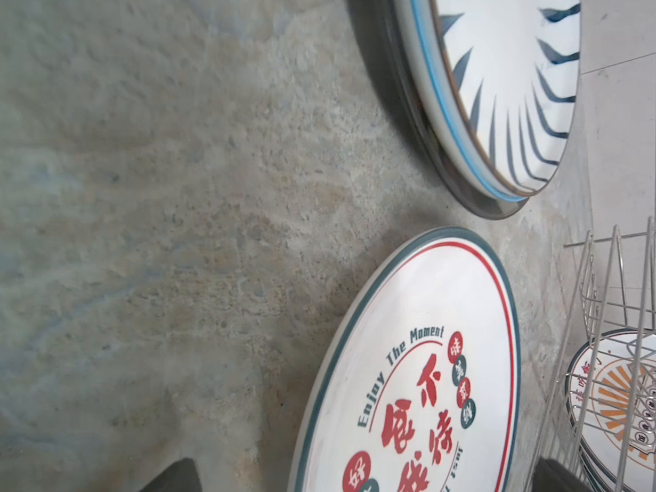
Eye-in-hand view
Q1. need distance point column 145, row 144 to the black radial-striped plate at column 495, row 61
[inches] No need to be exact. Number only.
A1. 7

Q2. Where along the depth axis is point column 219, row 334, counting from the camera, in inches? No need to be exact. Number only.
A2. 5

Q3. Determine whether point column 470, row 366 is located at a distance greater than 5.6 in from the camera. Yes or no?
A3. yes

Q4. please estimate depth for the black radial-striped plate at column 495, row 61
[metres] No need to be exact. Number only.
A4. 0.19

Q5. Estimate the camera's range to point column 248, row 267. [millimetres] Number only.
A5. 123

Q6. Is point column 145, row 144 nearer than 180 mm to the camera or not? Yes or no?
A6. yes

